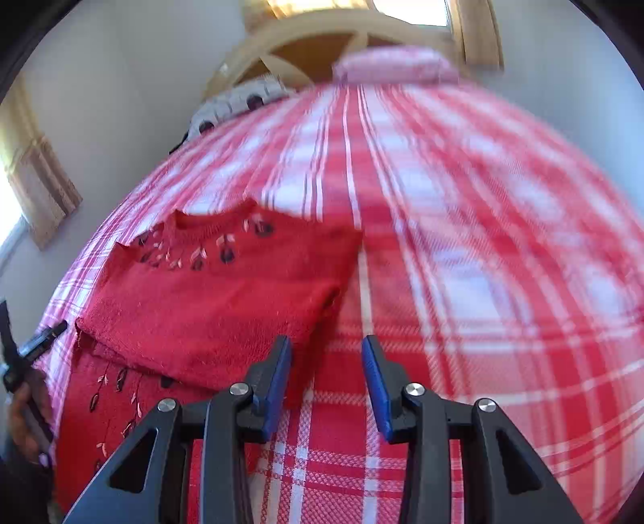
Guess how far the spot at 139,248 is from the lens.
329 mm
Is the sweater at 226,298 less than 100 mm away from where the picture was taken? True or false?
false
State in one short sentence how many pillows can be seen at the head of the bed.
There are two pillows at the head of the bed.
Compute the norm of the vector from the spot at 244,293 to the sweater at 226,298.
17 mm
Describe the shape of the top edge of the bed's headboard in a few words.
A curved arch
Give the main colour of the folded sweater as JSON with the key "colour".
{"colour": "red"}
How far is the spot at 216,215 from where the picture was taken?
318 mm
